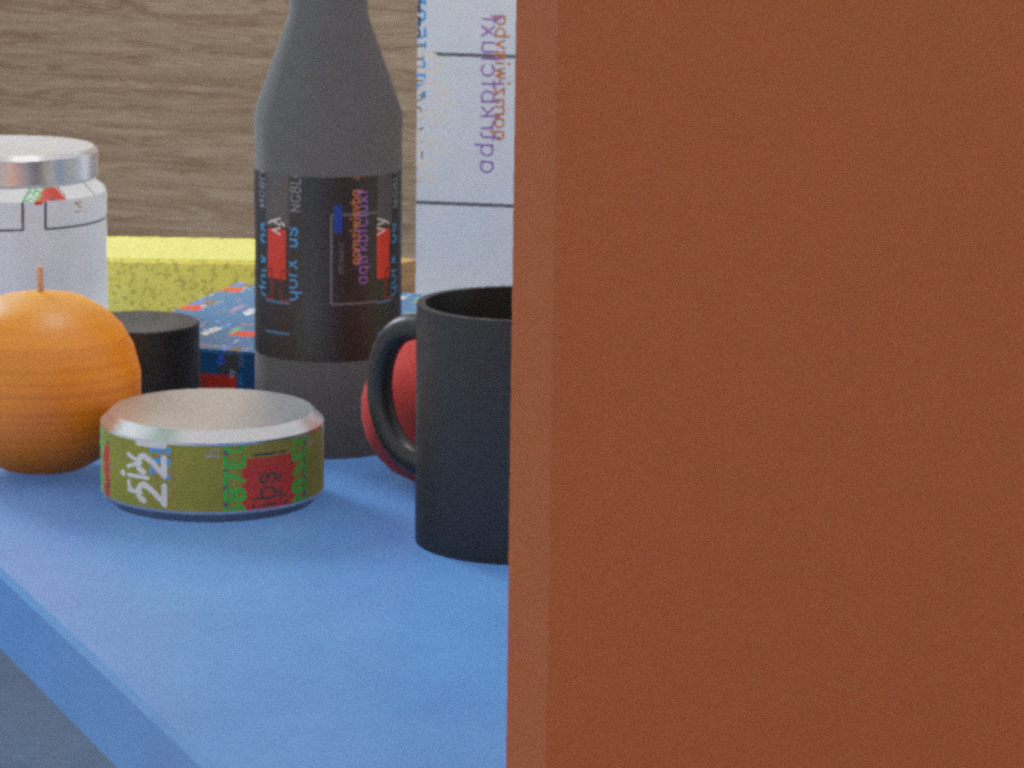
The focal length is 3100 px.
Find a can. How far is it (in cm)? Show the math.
Location: (212, 455)
Opposite edges: (100, 455), (323, 455)
Apparent span = 323 − 100 = 223 px
Physical span ≈ 8.4 cm
Distance from the camera = focal length × physical span / apparent span = 3100 × 8.4 / 223 = 116.8 cm
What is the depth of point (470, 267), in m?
1.501
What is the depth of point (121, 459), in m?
1.156
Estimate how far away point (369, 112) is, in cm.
123.5
